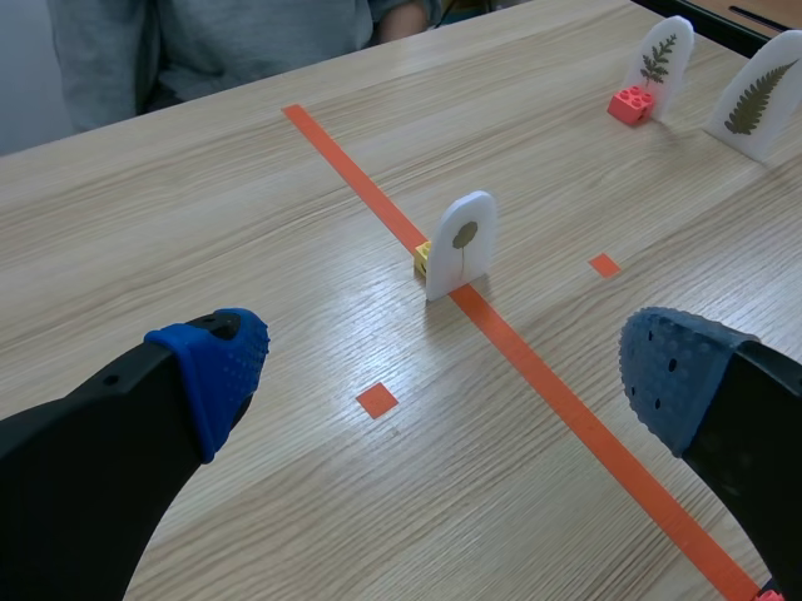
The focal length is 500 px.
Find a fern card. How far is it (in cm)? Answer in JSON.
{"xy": [758, 95], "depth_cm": 43.4}
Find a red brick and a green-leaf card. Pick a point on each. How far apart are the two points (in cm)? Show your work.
Red brick: at (633, 105), depth ~ 48.0 cm
Green-leaf card: at (661, 60), depth ~ 46.1 cm
Gap in the image plane ~ 4.0 cm
Depth gap = 48.0 - 46.1 = 1.9 cm
Distance = sqrt(gap in the image plane**2 + depth gap**2) = sqrt(4.0**2 + 1.9**2) = 4.4 cm
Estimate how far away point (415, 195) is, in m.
0.419
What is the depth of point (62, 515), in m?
0.065
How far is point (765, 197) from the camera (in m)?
0.437
